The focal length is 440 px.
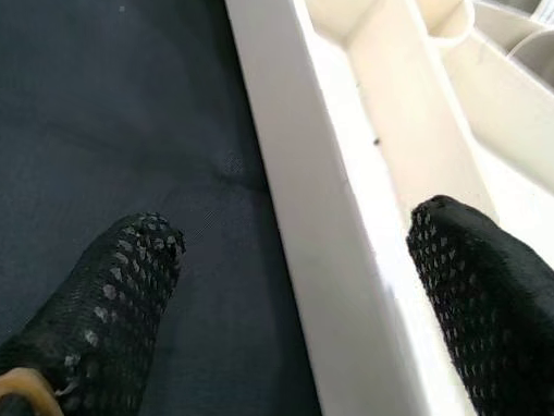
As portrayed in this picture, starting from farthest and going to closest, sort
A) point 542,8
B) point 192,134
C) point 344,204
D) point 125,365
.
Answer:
point 542,8
point 192,134
point 344,204
point 125,365

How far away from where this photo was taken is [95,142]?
14.3 centimetres

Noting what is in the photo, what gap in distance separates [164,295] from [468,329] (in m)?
0.057

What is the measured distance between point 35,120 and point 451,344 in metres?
0.132

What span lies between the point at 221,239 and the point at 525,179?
0.201 metres

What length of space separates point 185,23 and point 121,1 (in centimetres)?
2.8

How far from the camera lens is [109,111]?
0.498 ft

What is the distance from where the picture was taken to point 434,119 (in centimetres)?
18.4

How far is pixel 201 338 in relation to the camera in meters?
0.130

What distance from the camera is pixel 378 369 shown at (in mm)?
105

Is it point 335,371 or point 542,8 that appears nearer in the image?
point 335,371

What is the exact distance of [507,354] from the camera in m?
0.064

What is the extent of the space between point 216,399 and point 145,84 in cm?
11.5

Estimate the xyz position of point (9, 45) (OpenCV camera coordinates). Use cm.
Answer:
(-9.0, -5.5, 14.2)

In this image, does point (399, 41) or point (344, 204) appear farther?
point (399, 41)

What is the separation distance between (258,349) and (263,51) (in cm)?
10.4

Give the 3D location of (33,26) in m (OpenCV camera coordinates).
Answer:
(-0.087, -0.064, 0.151)

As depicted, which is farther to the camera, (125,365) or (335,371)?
(335,371)

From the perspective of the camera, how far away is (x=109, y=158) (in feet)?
0.469

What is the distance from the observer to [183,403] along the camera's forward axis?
0.390ft

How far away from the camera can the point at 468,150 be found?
0.563 feet

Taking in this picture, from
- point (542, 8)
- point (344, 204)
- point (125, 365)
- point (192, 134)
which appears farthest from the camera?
point (542, 8)

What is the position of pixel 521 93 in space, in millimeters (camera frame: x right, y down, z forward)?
(126, -59, 229)
